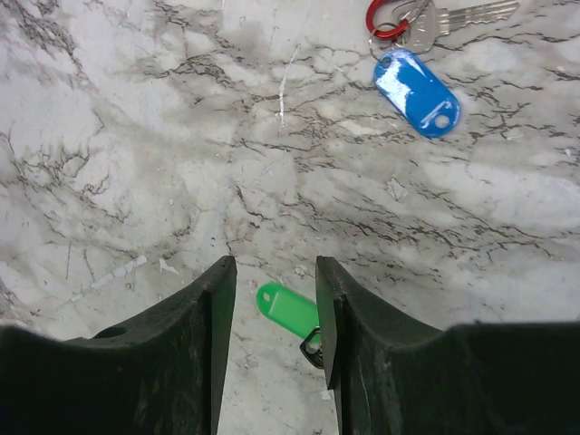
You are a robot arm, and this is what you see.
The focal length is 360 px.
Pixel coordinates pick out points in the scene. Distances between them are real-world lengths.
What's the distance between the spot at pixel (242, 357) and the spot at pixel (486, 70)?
20.5 centimetres
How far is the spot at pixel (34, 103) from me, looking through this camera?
27.9 centimetres
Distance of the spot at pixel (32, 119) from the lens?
28.2 centimetres
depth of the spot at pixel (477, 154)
16.4 centimetres
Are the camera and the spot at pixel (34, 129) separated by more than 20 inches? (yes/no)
no
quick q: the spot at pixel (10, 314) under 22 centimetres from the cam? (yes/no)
no
